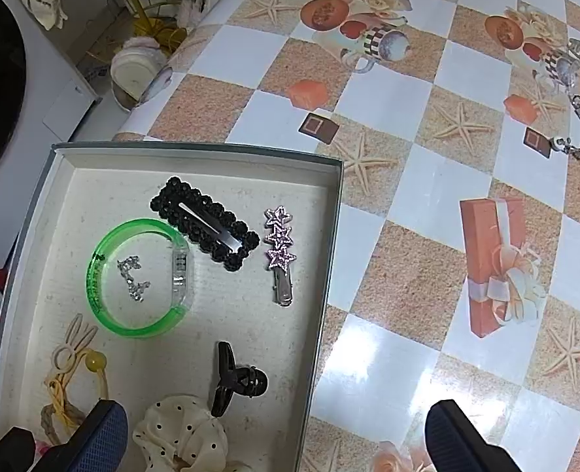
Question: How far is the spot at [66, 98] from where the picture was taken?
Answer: 88.6cm.

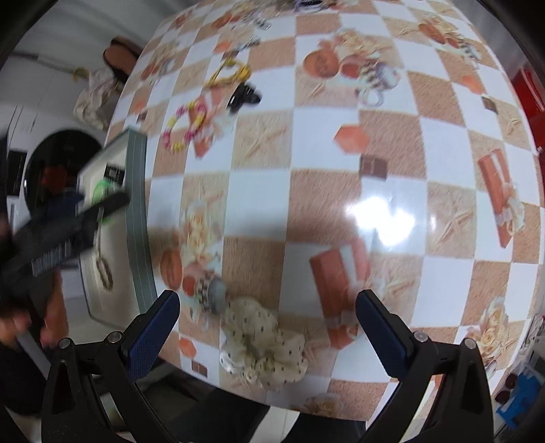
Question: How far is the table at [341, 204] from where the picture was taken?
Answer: 16.8cm.

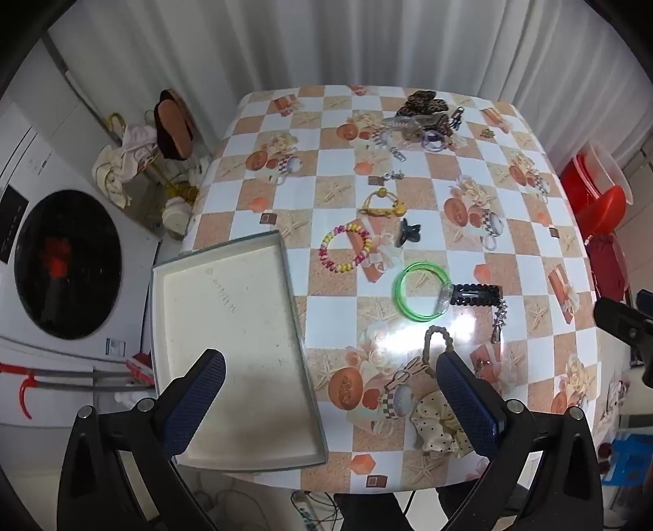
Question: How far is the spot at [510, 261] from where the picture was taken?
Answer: 31.1cm.

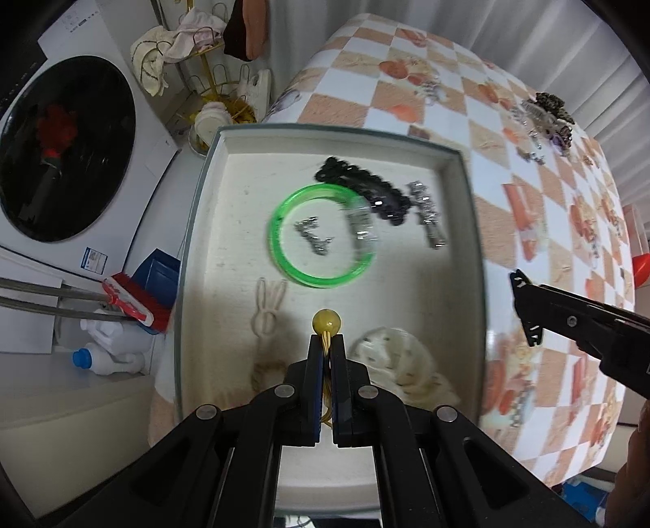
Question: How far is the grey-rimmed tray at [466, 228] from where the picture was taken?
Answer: 17.6cm.

